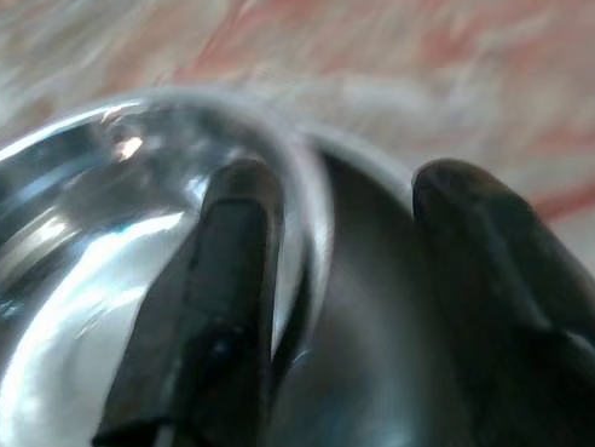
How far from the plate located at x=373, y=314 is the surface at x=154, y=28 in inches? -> Approx. 10.9 inches.
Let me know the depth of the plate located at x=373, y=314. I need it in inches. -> Approx. 5.0 inches.
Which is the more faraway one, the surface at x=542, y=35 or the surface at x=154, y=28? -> The surface at x=154, y=28.
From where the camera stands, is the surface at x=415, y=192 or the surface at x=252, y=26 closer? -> The surface at x=415, y=192.
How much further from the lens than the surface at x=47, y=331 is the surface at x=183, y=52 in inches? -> Approx. 5.0 inches.
